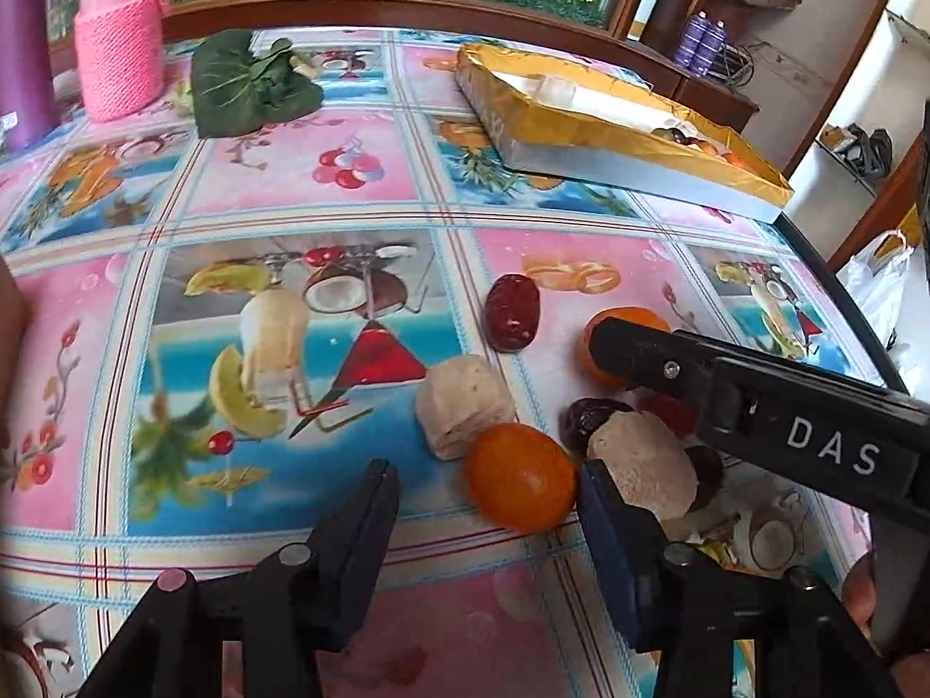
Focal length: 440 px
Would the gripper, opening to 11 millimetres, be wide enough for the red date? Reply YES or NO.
NO

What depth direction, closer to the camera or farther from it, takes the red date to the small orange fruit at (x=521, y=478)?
closer

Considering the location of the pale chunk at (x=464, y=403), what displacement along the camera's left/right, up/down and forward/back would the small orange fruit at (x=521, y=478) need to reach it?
left by 15 millimetres, then up by 17 millimetres, then forward by 14 millimetres

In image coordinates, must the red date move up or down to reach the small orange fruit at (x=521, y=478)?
down

